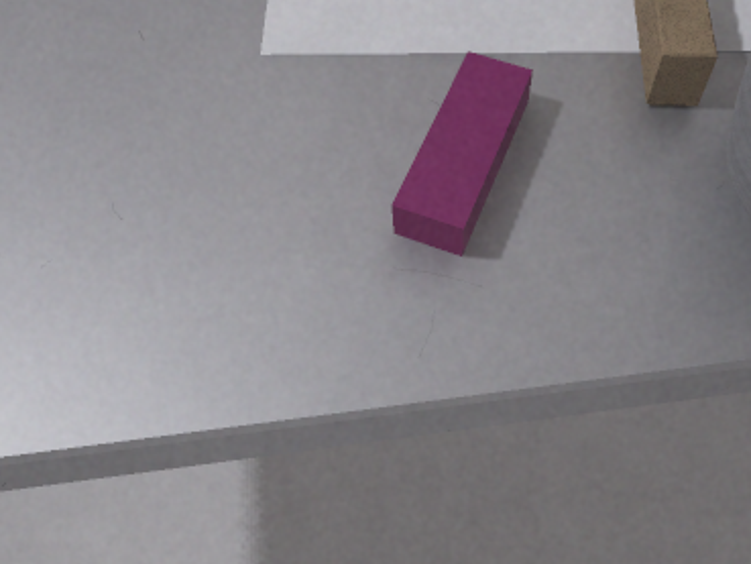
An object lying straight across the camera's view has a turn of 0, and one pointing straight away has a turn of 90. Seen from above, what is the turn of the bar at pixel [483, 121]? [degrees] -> 67°.
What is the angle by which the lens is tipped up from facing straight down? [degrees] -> 28°.
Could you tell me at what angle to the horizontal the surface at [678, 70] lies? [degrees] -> 90°.
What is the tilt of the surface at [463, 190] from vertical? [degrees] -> 90°.
